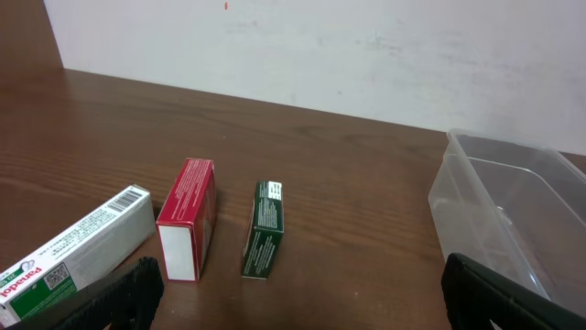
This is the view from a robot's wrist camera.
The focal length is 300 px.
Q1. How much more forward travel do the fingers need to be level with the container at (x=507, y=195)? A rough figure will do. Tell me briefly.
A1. 26 cm along the approach axis.

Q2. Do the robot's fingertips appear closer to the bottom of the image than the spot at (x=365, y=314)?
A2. No.

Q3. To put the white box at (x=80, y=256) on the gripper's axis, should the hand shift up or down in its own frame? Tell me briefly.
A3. It's down in the gripper's frame.

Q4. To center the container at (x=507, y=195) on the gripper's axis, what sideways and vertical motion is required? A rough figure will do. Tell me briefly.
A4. Go 28 cm to the right and 13 cm down.

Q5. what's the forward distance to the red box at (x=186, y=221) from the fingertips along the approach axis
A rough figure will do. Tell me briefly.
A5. Around 11 cm forward.

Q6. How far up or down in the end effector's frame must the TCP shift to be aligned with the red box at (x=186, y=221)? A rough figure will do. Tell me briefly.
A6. It's 6 cm down in the gripper's frame.

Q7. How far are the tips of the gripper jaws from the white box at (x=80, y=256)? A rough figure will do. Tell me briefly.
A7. The fingertips are 20 cm from the white box at (x=80, y=256).

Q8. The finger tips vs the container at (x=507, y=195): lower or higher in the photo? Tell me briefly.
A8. In the photo, the finger tips appear lower than the container at (x=507, y=195).

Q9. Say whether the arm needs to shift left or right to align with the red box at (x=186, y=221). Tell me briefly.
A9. left

